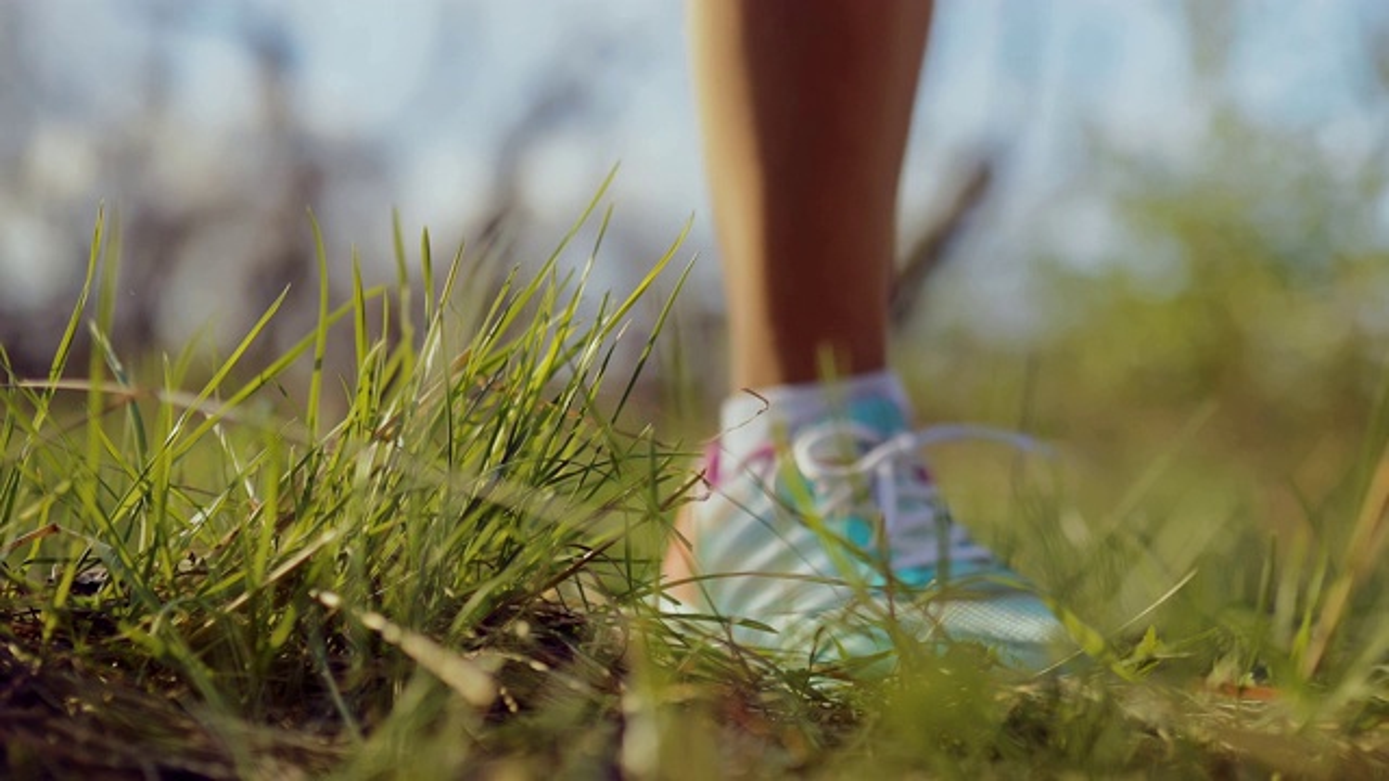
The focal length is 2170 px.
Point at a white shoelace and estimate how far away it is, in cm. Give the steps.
Pixel: (895, 484)
Edges: (793, 443), (992, 556)
Size in pixels = sqrt((992 - 793)^2 + (556 - 443)^2) = 229 px
Real size: about 12.2 cm
Depth = focal length * real size / size in pixels = 2170 * 12.2 / 229 = 115.6 cm
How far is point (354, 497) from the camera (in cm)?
87.2
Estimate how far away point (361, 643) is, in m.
0.840
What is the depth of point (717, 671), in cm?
89.4
